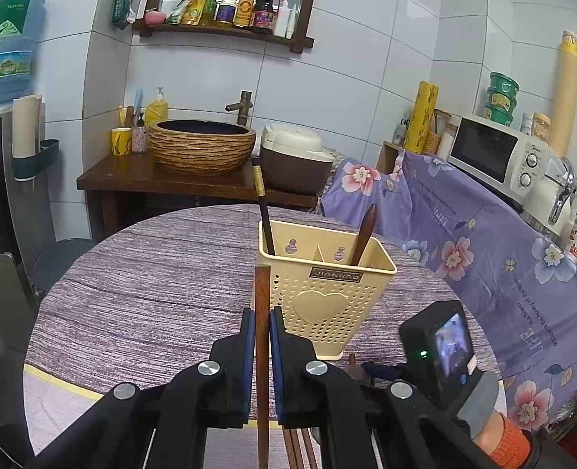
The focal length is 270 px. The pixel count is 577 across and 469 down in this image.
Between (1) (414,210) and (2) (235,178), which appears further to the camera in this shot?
(1) (414,210)

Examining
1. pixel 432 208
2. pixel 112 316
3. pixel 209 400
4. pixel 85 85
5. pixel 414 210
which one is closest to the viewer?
pixel 209 400

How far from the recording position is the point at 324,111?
1199 mm

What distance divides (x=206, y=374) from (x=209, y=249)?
0.433m

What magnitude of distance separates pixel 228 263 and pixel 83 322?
26.3 centimetres

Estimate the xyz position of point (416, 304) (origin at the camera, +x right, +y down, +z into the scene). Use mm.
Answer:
(250, 132, 478)

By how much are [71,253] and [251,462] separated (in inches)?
34.98

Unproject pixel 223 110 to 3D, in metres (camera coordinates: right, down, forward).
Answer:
(-0.274, -0.552, 1.095)

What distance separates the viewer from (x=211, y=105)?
106.9 centimetres

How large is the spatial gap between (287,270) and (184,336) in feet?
0.570

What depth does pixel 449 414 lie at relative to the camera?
0.146 metres

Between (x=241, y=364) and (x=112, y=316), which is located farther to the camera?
(x=112, y=316)

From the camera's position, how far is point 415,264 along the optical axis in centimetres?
60.2

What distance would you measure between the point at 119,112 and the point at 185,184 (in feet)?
1.887

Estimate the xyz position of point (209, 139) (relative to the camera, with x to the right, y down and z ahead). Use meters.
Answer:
(-0.226, -0.281, 0.747)

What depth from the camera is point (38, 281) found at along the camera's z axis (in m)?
0.557

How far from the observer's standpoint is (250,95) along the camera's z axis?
3.343 ft

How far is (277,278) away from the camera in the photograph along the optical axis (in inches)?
9.93

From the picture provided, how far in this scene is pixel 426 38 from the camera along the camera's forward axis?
3.487 feet

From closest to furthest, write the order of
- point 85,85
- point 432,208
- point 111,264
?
1. point 111,264
2. point 85,85
3. point 432,208

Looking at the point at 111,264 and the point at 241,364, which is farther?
the point at 111,264

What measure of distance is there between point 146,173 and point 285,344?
85.4 centimetres

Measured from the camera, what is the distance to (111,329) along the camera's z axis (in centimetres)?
28.0
